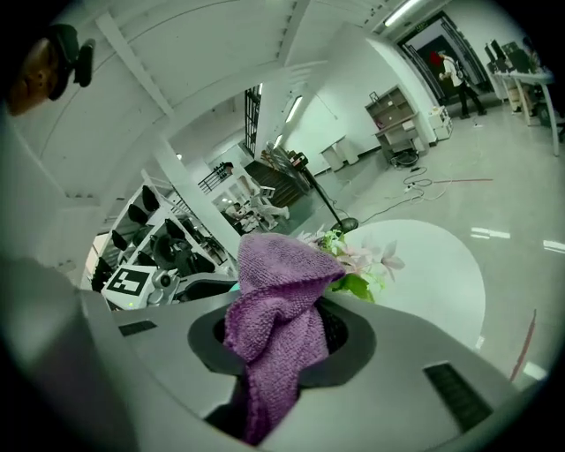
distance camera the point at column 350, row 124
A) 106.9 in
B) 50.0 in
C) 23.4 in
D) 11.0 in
A)
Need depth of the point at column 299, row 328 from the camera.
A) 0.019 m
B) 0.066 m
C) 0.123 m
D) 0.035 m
B)
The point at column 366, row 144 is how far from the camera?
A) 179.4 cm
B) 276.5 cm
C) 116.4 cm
B)
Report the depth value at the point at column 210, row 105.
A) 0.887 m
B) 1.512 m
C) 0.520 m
B)
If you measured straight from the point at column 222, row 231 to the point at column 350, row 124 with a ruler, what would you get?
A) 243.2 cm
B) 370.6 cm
B)
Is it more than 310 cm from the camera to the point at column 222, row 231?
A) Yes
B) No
B)
